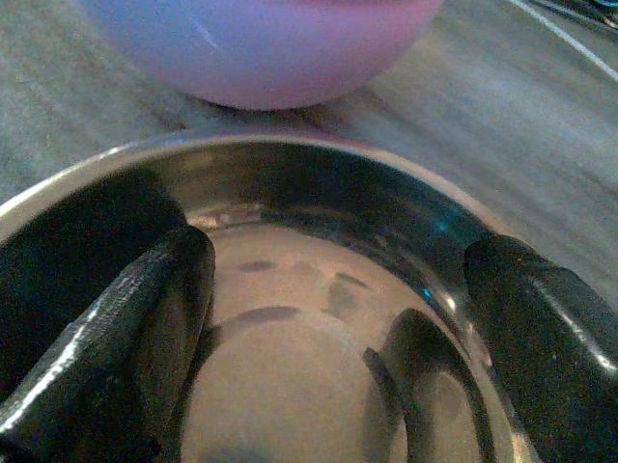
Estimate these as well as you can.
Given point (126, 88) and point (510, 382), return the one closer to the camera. The closer one is point (510, 382).
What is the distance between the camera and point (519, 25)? It's roughly 26.2 centimeters from the lens.
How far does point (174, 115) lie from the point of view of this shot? Looks like 13.6 centimeters.
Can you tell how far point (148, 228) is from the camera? Roughly 10.0 centimeters.
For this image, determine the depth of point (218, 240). That's 11.4 centimeters.
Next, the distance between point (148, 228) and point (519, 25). Best guess: 27.9 centimeters.
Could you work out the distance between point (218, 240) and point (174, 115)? Roughly 5.2 centimeters.
